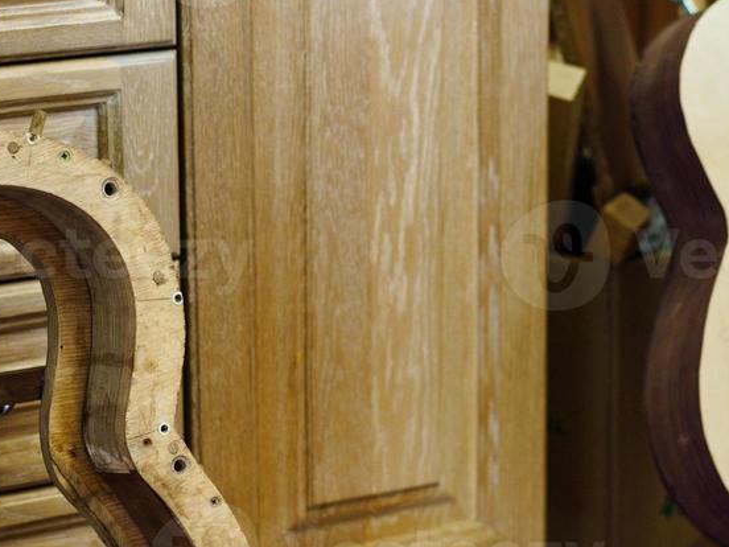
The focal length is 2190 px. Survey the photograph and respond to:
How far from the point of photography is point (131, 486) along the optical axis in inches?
72.8

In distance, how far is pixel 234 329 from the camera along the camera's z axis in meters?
2.10

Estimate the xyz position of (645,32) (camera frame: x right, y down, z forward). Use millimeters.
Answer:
(369, -317, 2892)

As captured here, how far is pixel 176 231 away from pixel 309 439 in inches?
10.6

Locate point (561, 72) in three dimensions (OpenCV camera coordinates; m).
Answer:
(0.22, -0.23, 2.46)

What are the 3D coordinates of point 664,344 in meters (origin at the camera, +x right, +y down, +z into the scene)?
(0.30, 0.07, 2.20)

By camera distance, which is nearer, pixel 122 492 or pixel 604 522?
pixel 122 492

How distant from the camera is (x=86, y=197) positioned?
1735mm

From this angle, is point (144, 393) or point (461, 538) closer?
point (144, 393)

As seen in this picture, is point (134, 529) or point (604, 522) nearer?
point (134, 529)

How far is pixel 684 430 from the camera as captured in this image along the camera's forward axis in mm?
2158

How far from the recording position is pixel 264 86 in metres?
2.07

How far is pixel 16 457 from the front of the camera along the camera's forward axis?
1.99m

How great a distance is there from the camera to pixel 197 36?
2018mm

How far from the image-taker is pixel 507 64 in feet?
7.22

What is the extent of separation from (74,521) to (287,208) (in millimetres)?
362

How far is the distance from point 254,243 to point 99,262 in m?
0.33

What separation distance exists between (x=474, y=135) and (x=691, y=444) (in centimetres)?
37

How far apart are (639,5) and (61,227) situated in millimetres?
1279

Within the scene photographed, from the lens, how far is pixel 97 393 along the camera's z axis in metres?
1.83

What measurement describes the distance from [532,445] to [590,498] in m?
0.21
